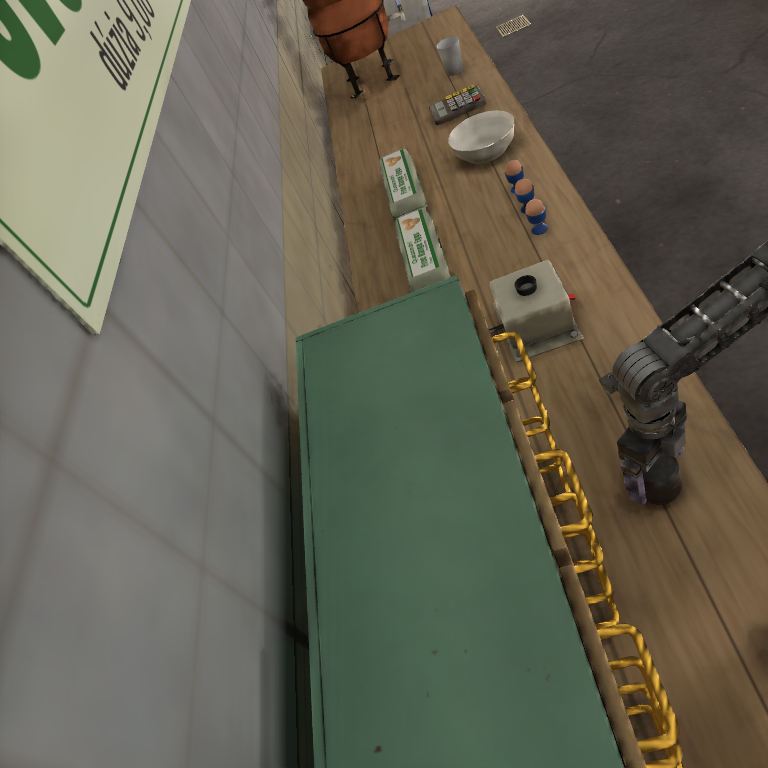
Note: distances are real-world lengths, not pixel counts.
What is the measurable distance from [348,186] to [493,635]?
175.4 centimetres

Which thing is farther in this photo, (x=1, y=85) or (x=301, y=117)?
(x=301, y=117)

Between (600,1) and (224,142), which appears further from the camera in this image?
(600,1)

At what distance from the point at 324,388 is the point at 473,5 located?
4949 mm

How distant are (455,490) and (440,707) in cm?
21.6

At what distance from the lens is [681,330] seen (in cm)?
82.4

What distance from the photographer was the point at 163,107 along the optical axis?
0.958 metres

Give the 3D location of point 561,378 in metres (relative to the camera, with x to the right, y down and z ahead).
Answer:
(0.363, -0.011, 1.284)

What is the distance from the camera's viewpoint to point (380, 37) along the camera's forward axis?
2332 mm

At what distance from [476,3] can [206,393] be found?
5062mm

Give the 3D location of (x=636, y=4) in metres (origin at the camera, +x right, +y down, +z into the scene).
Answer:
(1.564, -2.350, 3.892)

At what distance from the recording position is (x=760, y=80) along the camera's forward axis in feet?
9.851

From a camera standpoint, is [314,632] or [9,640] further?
[314,632]

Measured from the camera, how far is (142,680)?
49.7 centimetres

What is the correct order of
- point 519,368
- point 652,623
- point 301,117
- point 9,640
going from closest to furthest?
point 9,640, point 652,623, point 519,368, point 301,117

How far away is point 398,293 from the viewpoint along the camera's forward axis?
1641 mm

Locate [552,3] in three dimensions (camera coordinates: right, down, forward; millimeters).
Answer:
(1160, -2619, 4326)

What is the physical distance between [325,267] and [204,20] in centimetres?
61.5

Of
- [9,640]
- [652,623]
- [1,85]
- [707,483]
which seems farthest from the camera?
[707,483]

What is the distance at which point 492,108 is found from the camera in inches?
80.61

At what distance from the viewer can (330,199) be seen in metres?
2.112

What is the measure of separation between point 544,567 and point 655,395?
349 millimetres

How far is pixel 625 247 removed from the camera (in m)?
2.649
